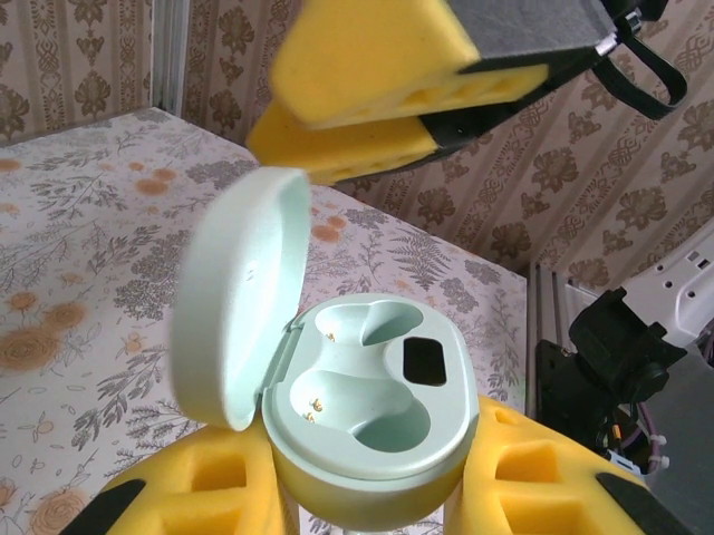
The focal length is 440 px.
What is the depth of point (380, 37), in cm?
8.1
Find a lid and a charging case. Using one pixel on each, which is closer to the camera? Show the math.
Lid: pixel (212, 379), depth ≈ 6.0 cm
Charging case: pixel (360, 383), depth ≈ 8.2 cm
Comparison: 6.0 < 8.2
Answer: lid
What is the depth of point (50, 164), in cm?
54.4
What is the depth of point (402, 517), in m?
0.070
